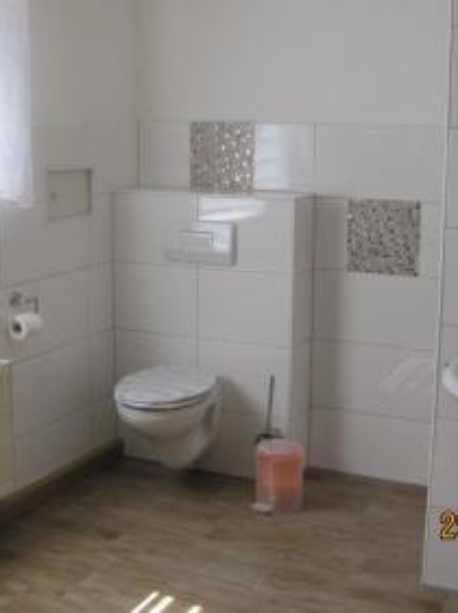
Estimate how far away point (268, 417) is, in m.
3.715
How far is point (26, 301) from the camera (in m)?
3.344
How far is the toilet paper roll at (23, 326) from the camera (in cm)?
324.6
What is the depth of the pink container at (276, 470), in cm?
349.2
